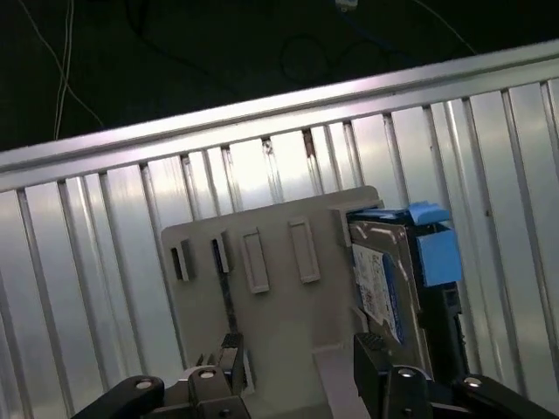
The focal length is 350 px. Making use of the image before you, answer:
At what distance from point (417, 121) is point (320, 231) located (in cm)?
14.4

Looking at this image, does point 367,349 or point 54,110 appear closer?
point 367,349

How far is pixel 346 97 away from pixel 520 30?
4.128 feet

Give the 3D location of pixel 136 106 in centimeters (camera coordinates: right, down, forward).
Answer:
(-47.3, -36.1, 116.0)

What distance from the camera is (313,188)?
336 mm

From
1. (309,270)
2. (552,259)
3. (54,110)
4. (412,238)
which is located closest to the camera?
(412,238)

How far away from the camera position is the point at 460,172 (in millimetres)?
340

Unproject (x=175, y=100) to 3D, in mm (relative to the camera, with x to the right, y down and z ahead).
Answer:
(-343, -378, 1162)

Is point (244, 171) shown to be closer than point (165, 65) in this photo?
Yes

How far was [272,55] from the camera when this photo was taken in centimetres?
116.1

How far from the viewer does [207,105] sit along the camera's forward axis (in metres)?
1.165

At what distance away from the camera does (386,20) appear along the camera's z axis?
1.166 metres

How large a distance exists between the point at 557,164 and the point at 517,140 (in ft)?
0.160

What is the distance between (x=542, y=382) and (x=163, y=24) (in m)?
1.310

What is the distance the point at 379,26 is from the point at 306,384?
1.200 m

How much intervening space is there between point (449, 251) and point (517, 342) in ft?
0.810

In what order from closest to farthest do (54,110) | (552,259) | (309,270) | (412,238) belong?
(412,238) < (309,270) < (552,259) < (54,110)

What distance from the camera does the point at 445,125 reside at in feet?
1.105

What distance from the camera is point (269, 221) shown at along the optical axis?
0.325m

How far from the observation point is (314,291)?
326 mm

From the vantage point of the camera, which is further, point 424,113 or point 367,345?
point 424,113

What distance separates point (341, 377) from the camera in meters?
0.270

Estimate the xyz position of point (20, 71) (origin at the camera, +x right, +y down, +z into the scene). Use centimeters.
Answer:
(-86.4, -47.8, 115.3)
